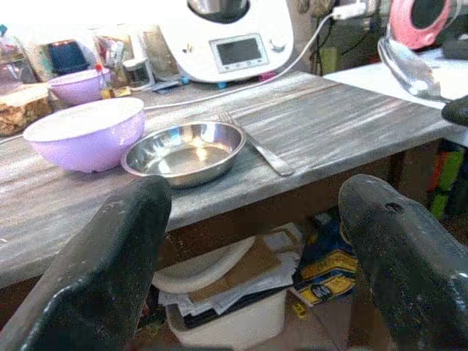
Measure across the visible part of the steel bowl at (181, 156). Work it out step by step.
True size: about 12.9 cm
Endpoints: (126, 170), (245, 141)
Size in pixels = sqrt((245 - 126)^2 + (170 - 141)^2) = 122 px
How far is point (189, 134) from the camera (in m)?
0.387
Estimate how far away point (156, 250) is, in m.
0.088
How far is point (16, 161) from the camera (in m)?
0.445
